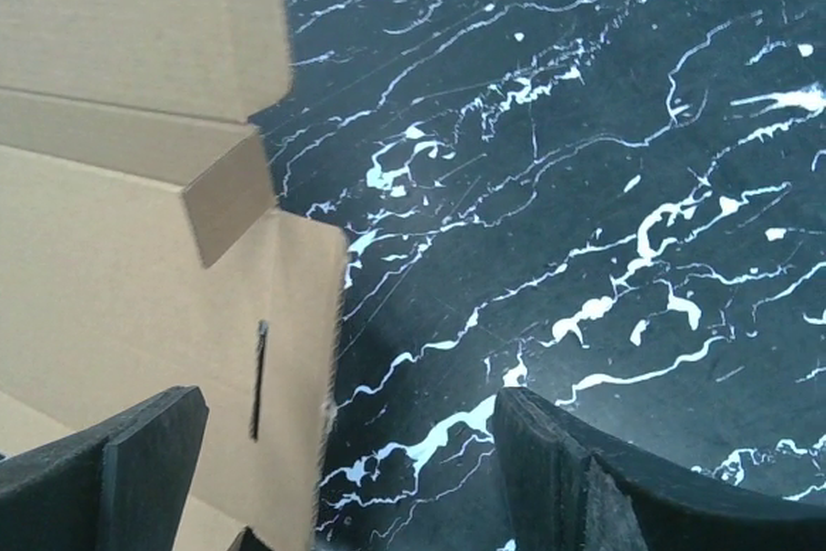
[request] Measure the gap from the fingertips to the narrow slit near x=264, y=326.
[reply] 59mm.
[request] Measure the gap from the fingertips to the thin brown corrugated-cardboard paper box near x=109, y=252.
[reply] 133mm.
